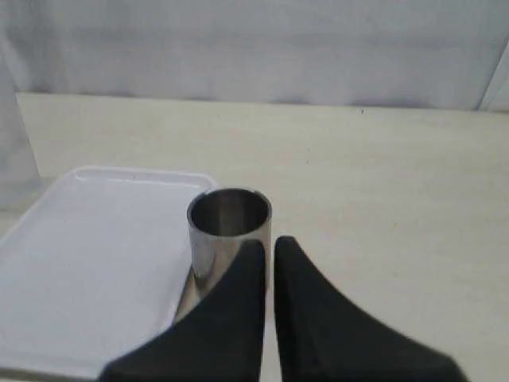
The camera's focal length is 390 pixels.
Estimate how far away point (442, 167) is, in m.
0.531
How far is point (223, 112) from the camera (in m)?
0.667
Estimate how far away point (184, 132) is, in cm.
60.0
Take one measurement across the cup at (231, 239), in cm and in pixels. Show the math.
True span ≈ 6.6 cm
Edges: (190, 244), (270, 236)
Span in pixels = √((270 − 190)² + (244 − 236)²) = 80 px
